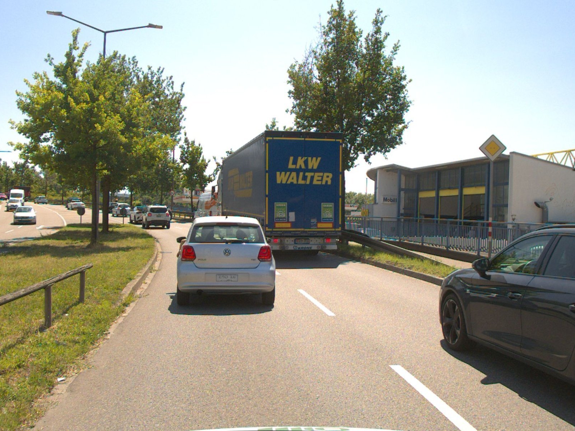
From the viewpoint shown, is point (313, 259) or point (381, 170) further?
point (381, 170)

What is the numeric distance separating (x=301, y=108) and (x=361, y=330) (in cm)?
1741

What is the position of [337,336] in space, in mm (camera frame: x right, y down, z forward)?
(628, 1457, 7348)

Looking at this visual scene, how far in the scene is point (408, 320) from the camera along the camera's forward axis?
8.59 m

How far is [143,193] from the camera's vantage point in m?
78.8

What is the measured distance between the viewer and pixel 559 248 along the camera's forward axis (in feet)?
17.6

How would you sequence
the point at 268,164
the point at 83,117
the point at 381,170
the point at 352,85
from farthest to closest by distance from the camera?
the point at 381,170
the point at 352,85
the point at 83,117
the point at 268,164

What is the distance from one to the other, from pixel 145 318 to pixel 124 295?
182cm

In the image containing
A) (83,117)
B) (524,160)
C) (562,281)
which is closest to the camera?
(562,281)

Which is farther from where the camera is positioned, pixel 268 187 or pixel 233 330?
pixel 268 187

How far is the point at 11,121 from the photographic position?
20.8 metres

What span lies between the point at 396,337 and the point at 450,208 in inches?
1784

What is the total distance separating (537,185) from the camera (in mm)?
37502

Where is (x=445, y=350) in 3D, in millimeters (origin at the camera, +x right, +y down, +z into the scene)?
(1814, 1478, 6712)

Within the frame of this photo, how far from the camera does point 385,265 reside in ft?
55.0

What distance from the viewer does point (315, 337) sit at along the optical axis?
7.25 metres

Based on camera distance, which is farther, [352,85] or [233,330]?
[352,85]

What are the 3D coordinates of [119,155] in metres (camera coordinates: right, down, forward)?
(-6.42, -2.17, 21.95)

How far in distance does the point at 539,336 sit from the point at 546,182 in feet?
117

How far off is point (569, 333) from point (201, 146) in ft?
187

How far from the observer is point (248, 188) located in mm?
22210

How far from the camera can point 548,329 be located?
4.93 m

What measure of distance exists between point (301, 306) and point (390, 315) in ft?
5.05
